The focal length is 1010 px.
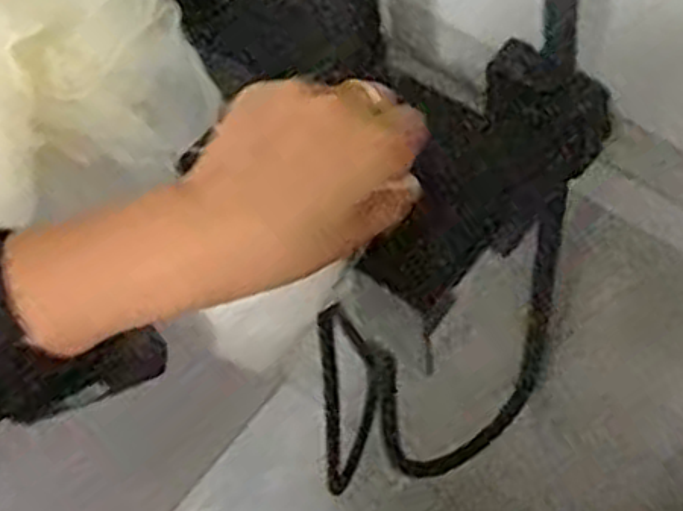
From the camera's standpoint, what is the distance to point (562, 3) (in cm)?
37.5

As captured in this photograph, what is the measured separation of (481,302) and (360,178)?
744mm

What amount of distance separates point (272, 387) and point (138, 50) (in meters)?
0.953

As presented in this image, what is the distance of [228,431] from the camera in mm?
1394

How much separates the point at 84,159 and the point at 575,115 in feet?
0.790

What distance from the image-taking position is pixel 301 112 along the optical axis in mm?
392

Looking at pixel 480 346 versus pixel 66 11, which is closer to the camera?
pixel 66 11

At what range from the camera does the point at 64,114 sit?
49.2 centimetres

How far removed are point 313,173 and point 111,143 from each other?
0.161 meters

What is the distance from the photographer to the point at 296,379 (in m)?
1.409

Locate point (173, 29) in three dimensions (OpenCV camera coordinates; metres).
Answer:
(-0.079, -0.108, 0.497)

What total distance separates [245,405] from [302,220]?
103.7 centimetres

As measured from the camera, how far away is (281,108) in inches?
15.69

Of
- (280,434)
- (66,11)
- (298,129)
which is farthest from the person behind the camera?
(280,434)

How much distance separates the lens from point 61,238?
399 millimetres

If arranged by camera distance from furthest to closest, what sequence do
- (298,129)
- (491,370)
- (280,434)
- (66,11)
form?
(280,434)
(491,370)
(66,11)
(298,129)

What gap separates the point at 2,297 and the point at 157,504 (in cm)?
101.9

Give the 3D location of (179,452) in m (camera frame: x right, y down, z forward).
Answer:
(-0.211, 0.261, 1.354)

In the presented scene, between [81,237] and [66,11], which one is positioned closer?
[81,237]

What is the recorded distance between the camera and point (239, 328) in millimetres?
498

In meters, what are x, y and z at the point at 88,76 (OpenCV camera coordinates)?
(-0.117, -0.084, 0.490)

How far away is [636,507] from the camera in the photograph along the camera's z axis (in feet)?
2.876
